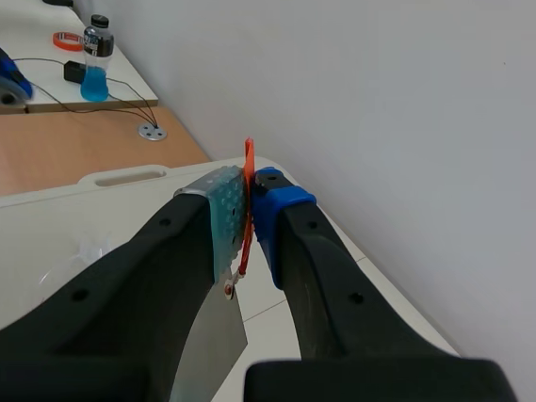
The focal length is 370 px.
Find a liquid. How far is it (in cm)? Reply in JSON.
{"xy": [94, 87], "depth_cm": 99.7}
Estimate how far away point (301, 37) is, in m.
0.71
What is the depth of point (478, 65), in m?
0.50
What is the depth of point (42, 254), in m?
0.41
